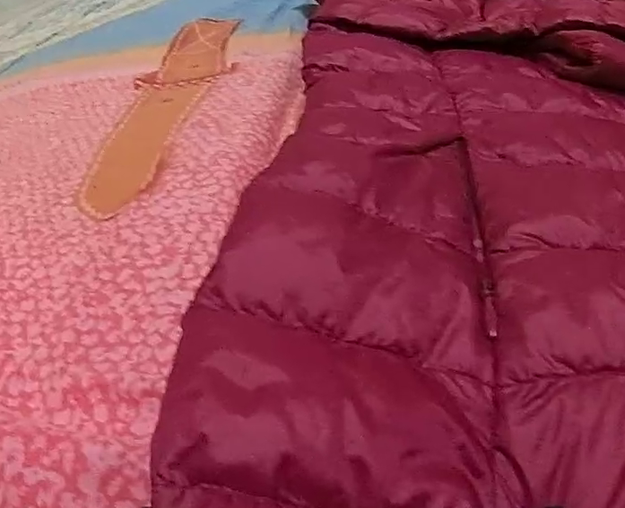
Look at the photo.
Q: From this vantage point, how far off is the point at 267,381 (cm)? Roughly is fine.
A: approx. 12 centimetres
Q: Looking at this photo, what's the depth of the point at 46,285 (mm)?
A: approx. 182 millimetres
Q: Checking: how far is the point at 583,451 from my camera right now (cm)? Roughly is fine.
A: approx. 11 centimetres
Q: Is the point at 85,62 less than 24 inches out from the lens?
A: yes
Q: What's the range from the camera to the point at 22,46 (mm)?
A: approx. 484 millimetres
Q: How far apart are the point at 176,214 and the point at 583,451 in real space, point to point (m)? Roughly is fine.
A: approx. 0.16 metres
